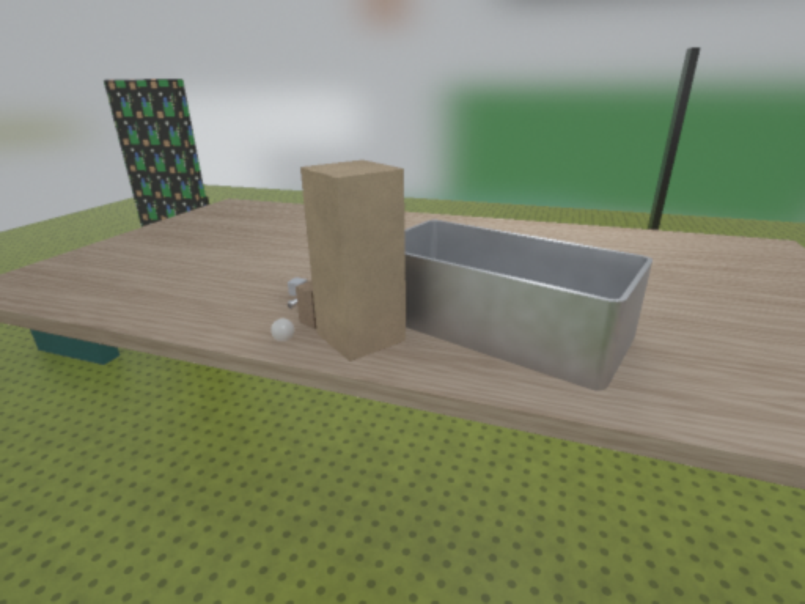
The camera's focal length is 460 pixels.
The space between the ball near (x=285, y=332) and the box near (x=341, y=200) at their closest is 3 centimetres.
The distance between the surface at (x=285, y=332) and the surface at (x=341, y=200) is 21 centimetres.
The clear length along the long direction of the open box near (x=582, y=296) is 33 centimetres.
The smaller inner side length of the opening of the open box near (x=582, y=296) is 16 centimetres.
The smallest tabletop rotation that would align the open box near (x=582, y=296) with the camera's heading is 54°.
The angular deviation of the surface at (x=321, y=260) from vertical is 0°.
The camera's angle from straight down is 65°.
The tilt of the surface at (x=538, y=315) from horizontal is 90°.
